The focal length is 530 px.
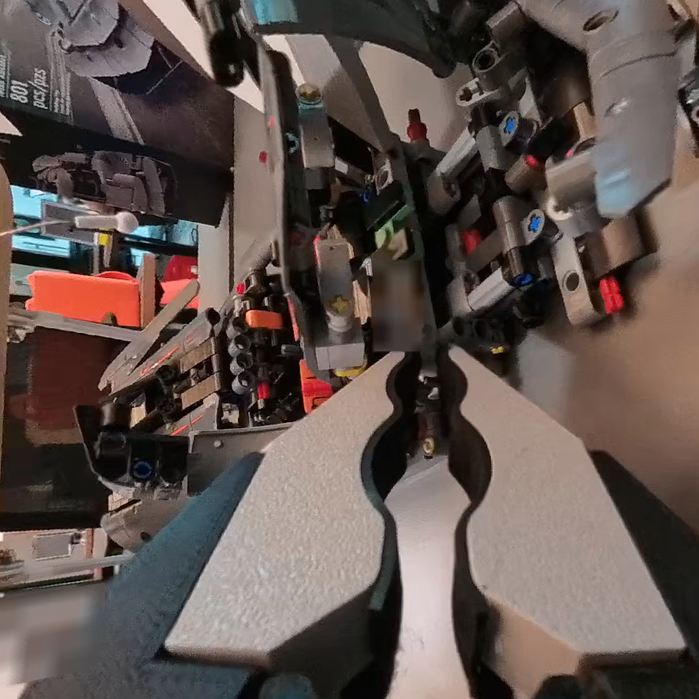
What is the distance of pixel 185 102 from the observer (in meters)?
0.53

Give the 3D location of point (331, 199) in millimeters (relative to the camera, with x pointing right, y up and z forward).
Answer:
(-3, 40, 153)

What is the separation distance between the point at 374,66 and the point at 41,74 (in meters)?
0.33

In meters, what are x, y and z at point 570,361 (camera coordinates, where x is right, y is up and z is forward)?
(0.063, -0.004, 0.139)

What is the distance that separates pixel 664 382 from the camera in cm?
11.3

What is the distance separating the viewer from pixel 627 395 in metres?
0.12

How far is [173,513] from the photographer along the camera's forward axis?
0.798 ft

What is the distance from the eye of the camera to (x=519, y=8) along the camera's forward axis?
13.5 cm

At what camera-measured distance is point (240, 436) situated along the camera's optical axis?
0.19 meters

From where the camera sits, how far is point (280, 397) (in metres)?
0.21

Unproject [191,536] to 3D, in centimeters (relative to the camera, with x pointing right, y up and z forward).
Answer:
(-2.2, -2.9, 8.0)

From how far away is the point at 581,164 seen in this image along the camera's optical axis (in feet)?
0.34

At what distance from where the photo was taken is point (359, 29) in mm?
137
